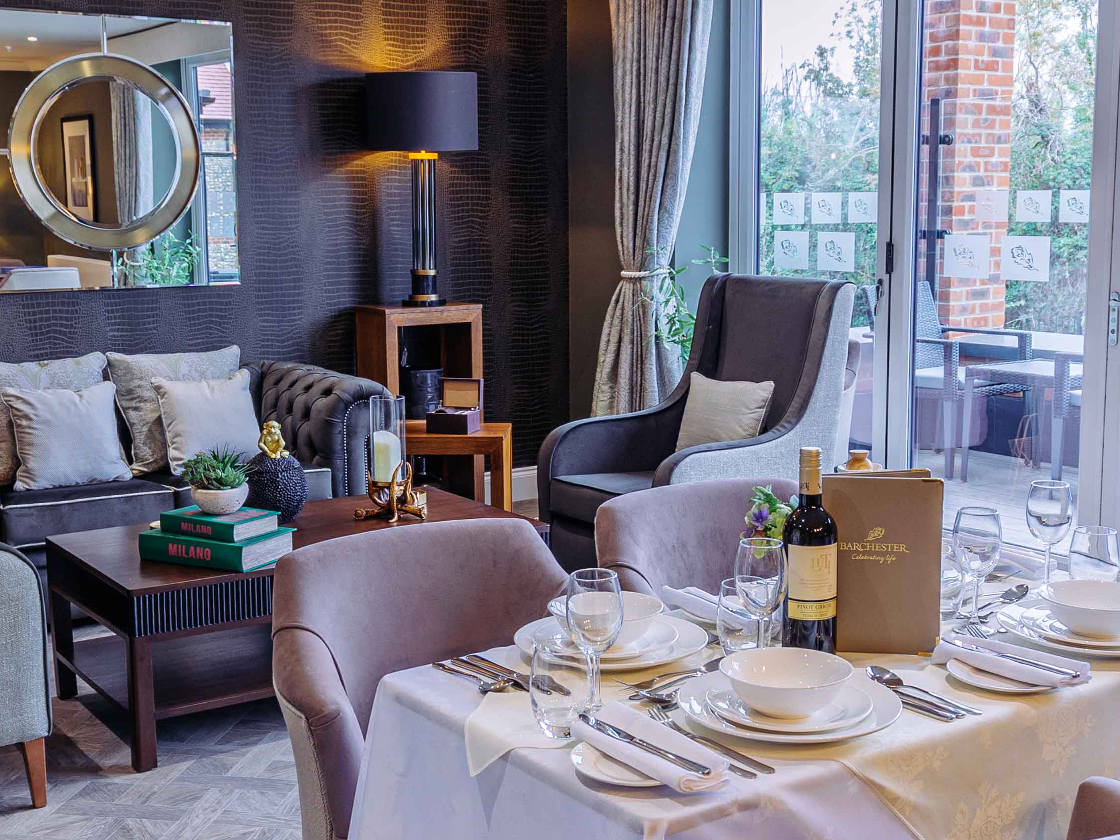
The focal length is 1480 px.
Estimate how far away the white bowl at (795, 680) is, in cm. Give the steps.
Edge pixels: (722, 672), (853, 672)
True size ≈ 16.7 cm
Apparent size = 853 - 722 = 131 px
Distance from the camera = focal length · true size / apparent size = 1480 · 16.7 / 131 = 188.7 cm
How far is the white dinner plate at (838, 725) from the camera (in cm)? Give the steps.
Edge pixels: (680, 707), (899, 714)
True size ≈ 27.7 cm
Apparent size = √((899 - 680)² + (714 - 707)²) = 219 px
Distance from the camera = focal length · true size / apparent size = 1480 · 27.7 / 219 = 187.2 cm
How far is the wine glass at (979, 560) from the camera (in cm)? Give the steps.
Edge pixels: (972, 506), (972, 613)
True size ≈ 16.5 cm
Apparent size = 613 - 506 = 107 px
Distance from the camera = focal length · true size / apparent size = 1480 · 16.5 / 107 = 228.2 cm
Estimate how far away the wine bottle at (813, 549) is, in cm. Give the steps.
Edge pixels: (807, 448), (811, 649)
True size ≈ 27.5 cm
Apparent size = √((811 - 807)² + (649 - 448)²) = 201 px
Distance from the camera = focal length · true size / apparent size = 1480 · 27.5 / 201 = 202.5 cm
